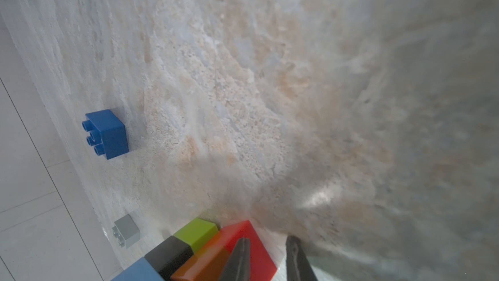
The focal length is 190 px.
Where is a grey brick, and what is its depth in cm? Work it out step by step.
Pixel: (126, 230)
Edge pixels: (118, 219), (133, 243)
Apparent size = sqrt((133 - 118)**2 + (243 - 219)**2) = 28 px
True size ~ 4.0 cm
Distance = focal length * true size / apparent size = 190 * 4.0 / 28 = 27.1 cm
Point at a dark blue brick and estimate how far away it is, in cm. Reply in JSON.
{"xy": [105, 135], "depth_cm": 17.8}
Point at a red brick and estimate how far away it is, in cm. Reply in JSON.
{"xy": [262, 248], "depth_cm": 11.1}
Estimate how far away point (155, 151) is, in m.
0.161
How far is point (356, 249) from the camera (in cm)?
7.6
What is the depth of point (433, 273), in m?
0.062
